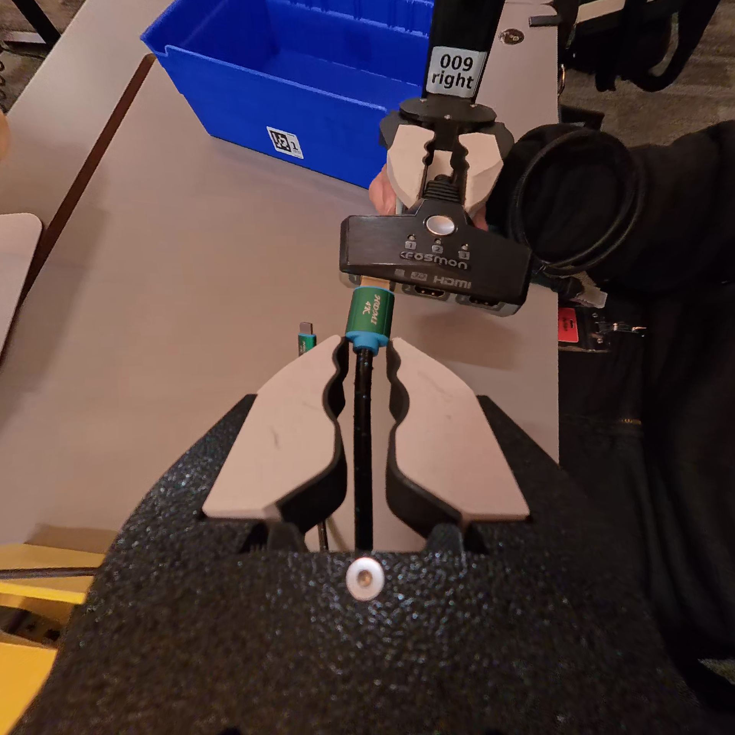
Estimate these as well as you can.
1. Let me know the depth of the blue bin located at (278, 79). Report lengths in cm. Answer in JSON.
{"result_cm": 28.5}
2. From the viewpoint of this shot, is the spot at (127, 242) under 20 centimetres away? Answer in JSON.
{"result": false}
3. Guess how far the green HDMI plug located at (369, 314) is from the lens. Report lengths in cm. Answer in JSON.
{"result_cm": 13.3}
4. How far does the spot at (477, 80) lie from the point of view of this shot in cm? Answer in JSON.
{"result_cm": 23.9}
5. How far is the black HDMI switch located at (433, 254) from where the picture was taken in cm? Answer in JSON.
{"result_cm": 14.8}
6. For this image, is the camera closer to the spot at (0, 505) or not, when compared with the spot at (400, 257)? Answer in JSON.
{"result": false}
7. So how far away from us is the spot at (690, 482) in this picture in cm? Answer in JSON.
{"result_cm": 27.1}
8. Estimate how far from the lens the spot at (545, 283) is. Report lengths in cm. Answer in JSON.
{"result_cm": 32.2}
